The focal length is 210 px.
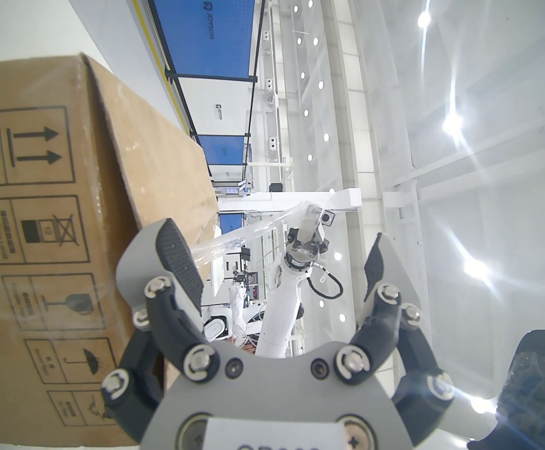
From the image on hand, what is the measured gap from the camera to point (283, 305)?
0.50m

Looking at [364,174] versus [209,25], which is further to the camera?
[364,174]

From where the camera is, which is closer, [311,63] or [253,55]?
[253,55]

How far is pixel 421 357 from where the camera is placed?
6.8 cm

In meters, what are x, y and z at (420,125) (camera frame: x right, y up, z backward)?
(2.797, 1.964, -3.867)

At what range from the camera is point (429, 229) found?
3835mm

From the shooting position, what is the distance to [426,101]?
3.66 m

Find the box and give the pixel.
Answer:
[50,212]

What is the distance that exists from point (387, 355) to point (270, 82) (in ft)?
23.22

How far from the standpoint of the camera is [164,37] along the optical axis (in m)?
2.00

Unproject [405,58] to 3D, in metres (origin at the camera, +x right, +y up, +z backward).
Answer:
(2.625, 3.445, -3.936)

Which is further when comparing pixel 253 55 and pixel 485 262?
pixel 485 262

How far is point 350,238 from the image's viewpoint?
17.713ft

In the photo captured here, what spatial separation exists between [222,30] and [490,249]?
14.586 feet

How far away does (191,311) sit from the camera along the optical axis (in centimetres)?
8.4

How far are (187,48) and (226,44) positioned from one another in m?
0.45

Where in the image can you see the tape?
[238,236]

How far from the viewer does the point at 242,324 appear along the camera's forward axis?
5.523 ft

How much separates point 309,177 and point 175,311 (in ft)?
21.05
